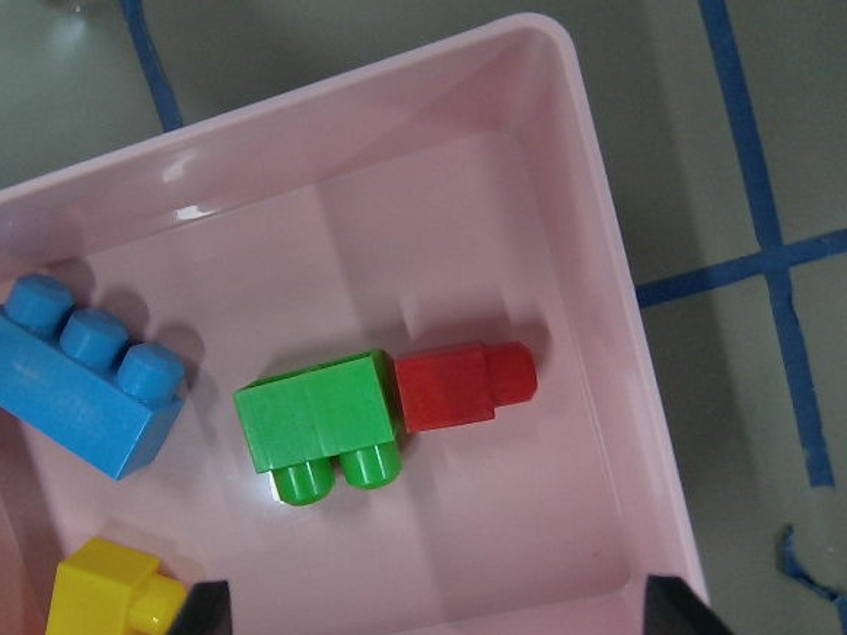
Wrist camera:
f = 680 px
1. Identify whether the red block is left or right of the gripper in the image.
right
2. What's the remaining forward stroke to the red block?
12.4 centimeters
3. How far is the red block from the tool's pointing line, up or down, in the wrist camera image?
up: 2.9 centimeters
